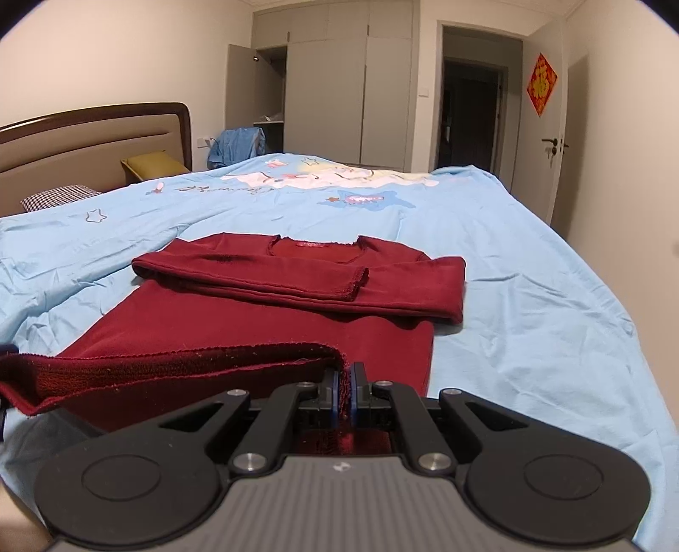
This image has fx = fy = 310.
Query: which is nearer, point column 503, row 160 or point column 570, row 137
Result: point column 570, row 137
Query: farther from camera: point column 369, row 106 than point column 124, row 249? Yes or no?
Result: yes
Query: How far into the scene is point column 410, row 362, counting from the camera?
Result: about 0.29 meters
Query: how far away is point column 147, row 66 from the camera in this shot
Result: about 1.58 meters
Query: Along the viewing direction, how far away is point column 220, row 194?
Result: about 1.02 meters
